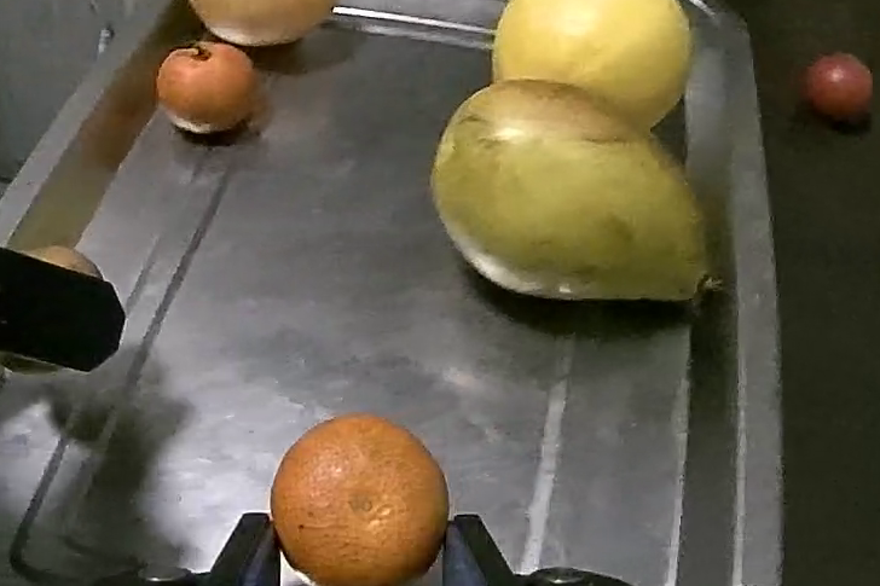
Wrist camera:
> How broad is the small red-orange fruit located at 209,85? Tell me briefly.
My estimate is 33 mm.
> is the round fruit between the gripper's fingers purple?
no, the round fruit between the fingers is orange.
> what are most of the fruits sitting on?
they're mostly on a shiny grey metal tray.
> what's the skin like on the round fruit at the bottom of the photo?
dimpled, with a few small dark specks
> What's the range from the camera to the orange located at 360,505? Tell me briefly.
137 mm, roughly.
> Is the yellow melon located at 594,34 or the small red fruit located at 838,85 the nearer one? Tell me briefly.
It's the yellow melon.
